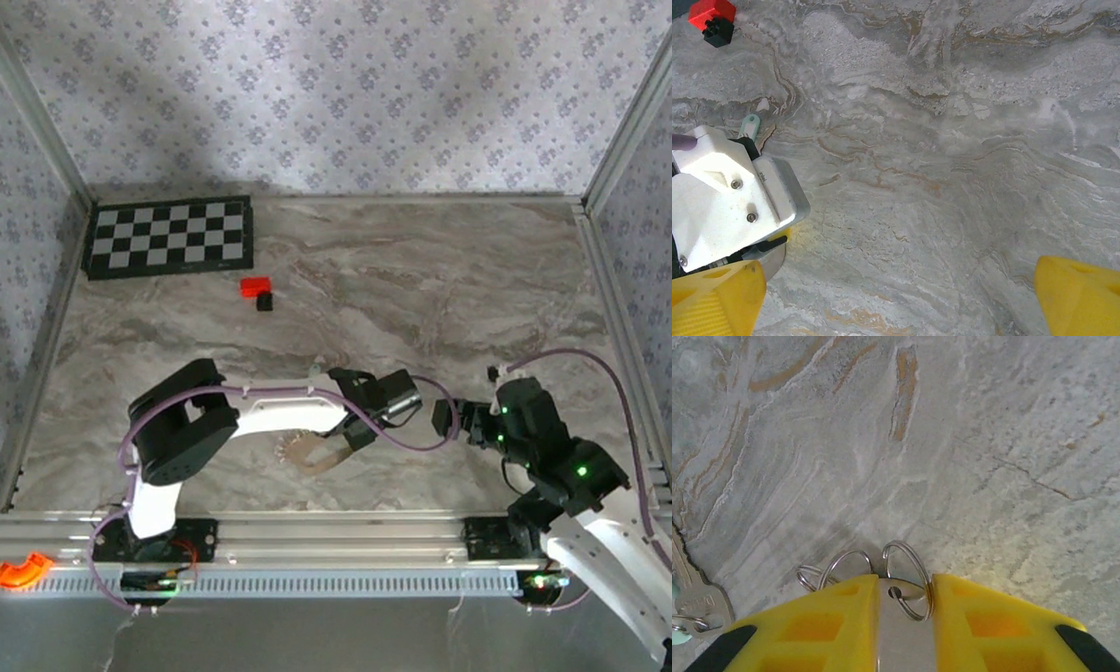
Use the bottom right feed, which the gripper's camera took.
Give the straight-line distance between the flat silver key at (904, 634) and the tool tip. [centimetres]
2.1 centimetres
